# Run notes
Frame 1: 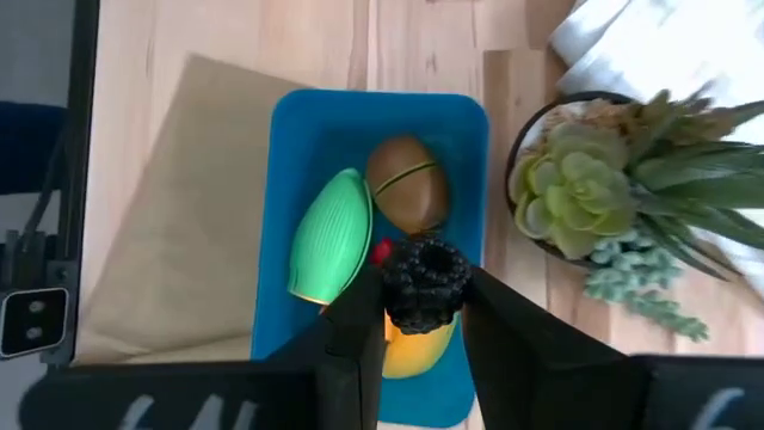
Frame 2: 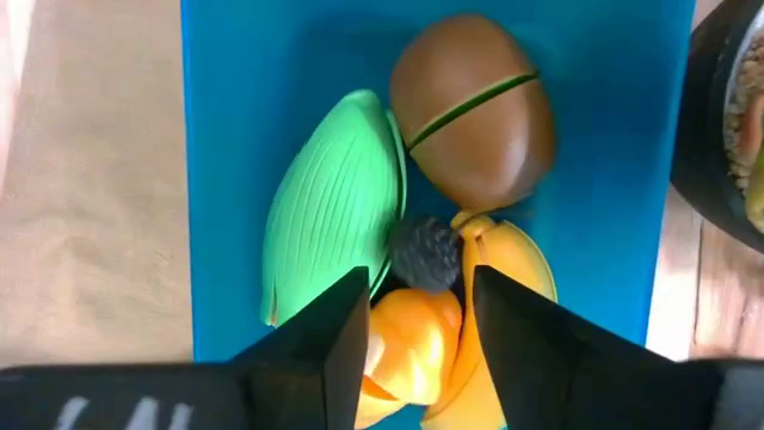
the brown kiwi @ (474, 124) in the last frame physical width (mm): 47
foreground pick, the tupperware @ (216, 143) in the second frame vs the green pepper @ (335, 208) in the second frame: green pepper
